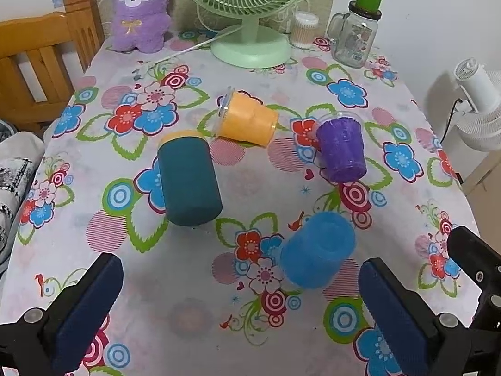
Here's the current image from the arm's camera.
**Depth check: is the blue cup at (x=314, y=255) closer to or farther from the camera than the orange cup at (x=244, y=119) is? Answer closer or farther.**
Closer

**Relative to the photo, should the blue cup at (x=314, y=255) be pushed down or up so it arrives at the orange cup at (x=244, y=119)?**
Up

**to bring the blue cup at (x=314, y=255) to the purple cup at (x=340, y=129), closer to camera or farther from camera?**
Farther

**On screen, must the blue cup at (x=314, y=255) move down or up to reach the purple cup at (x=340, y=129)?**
Up

